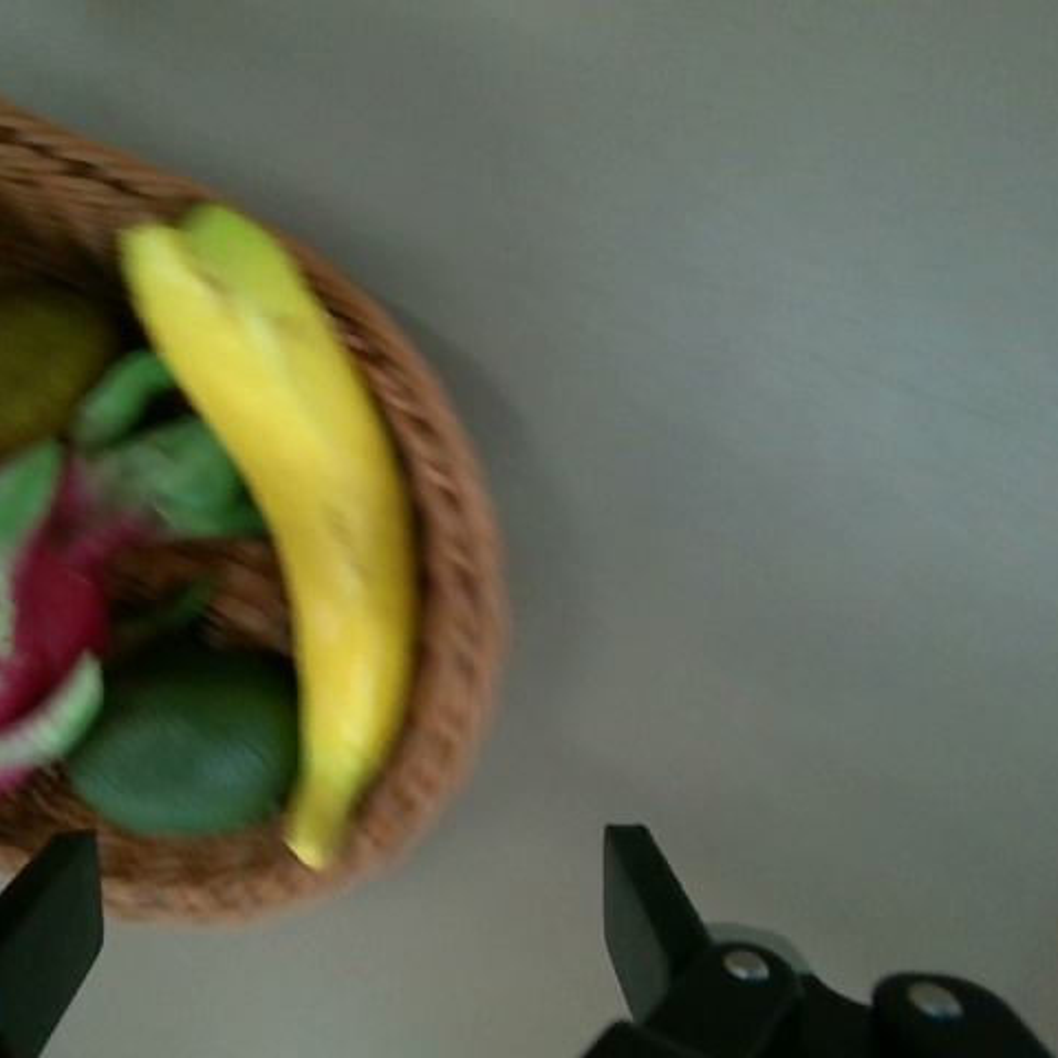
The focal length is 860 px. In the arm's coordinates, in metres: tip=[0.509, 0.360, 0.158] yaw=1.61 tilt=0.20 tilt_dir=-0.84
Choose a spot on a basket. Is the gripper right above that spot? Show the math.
Basket: pixel (459, 594)
Where the gripper would land: (420, 646)
Offset right in the picture ≈ 0.012 m
Offset up in the picture ≈ 0.020 m
Picture right, in the arm's axes = (cos(yaw), sin(yaw)) = (cos(1.61), sin(1.61)) = (-0.039, 0.999)
Picture up, in the arm's axes = (-sin(yaw), cos(yaw)) = (-0.999, -0.039)
Move = offset right × picture right + offset up × picture up = 0.012 × (-0.039, 0.999) + 0.020 × (-0.999, -0.039) = (-0.020, 0.011) m
Target = tip + move = (0.509, 0.360) + (-0.020, 0.011) = (0.489, 0.371) m
Length of the move = √((-0.020)² + 0.011²) = 0.023 m
Lined up (within 0.02 m)? 0.023 ≥ 0.02, so no
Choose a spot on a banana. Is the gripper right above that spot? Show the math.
Banana: pixel (305, 508)
Where the gripper would land: (420, 646)
Offset right in the picture ≈ -0.030 m
Offset up in the picture ≈ 0.046 m
Picture right, in the arm's axes = (cos(yaw), sin(yaw)) = (cos(1.61), sin(1.61)) = (-0.039, 0.999)
Picture up, in the arm's axes = (-sin(yaw), cos(yaw)) = (-0.999, -0.039)
Move = offset right × picture right + offset up × picture up = -0.030 × (-0.039, 0.999) + 0.046 × (-0.999, -0.039) = (-0.045, -0.032) m
Target = tip + move = (0.509, 0.360) + (-0.045, -0.032) = (0.464, 0.328) m
Length of the move = √((-0.045)² + (-0.032)²) = 0.055 m
Lined up (within 0.02 m)? 0.055 ≥ 0.02, so no
